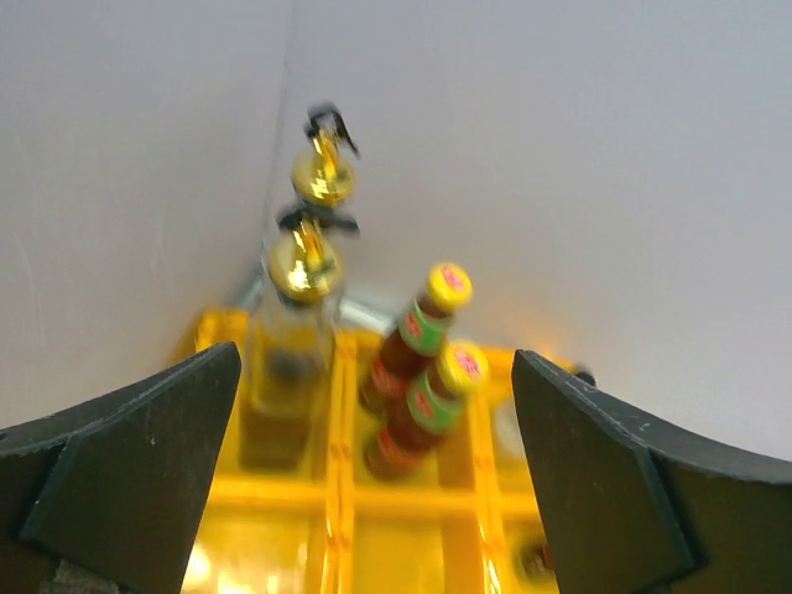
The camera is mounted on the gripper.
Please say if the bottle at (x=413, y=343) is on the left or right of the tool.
right
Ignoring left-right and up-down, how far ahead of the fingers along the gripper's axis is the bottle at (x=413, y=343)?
approximately 5 in
